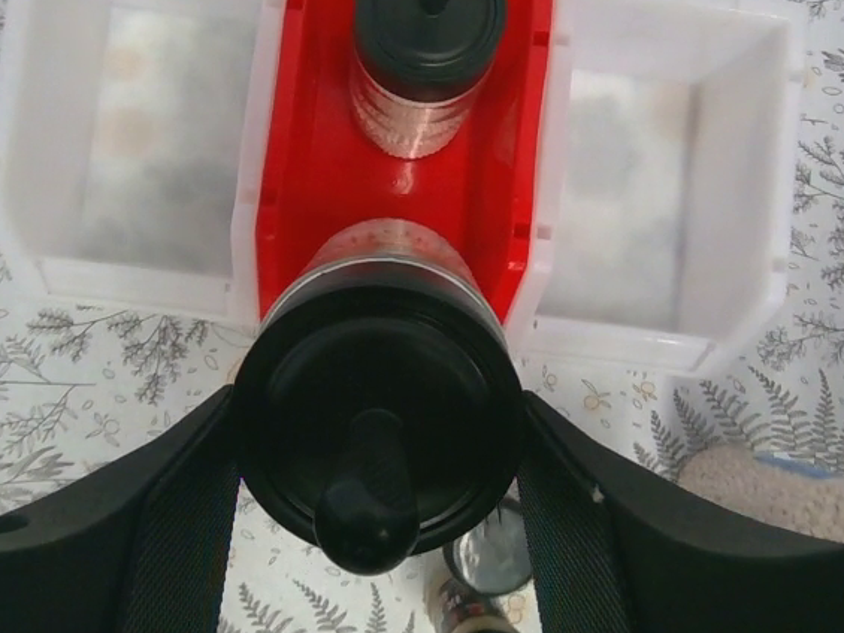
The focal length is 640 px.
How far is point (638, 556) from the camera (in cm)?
7.4
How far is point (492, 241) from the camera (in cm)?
31.3
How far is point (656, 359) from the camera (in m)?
0.330
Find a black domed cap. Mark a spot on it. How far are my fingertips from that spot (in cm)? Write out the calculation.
Where the fingertips would meet: at (382, 399), depth ≈ 14.9 cm
Black domed cap: at (426, 51), depth ≈ 25.4 cm
Forward = object depth − fingertip depth = 25.4 − 14.9 = 10.5 cm
Right of the fingertips ≈ 1.6 cm
Down from the fingertips ≈ -12.5 cm
Straight-line distance = √(forward² + right² + down²) = √(10.5² + 1.6² + (-12.5)²) = 16.4 cm
